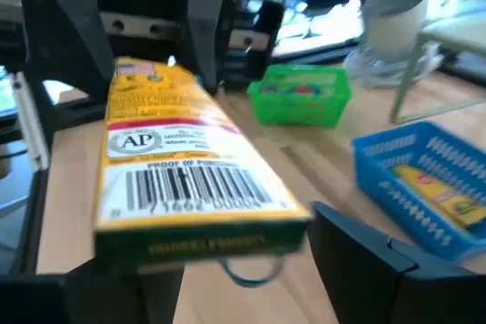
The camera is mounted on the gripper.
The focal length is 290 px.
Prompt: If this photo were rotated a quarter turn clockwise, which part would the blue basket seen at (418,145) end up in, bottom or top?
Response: bottom

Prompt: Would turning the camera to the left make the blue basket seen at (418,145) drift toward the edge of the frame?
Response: yes

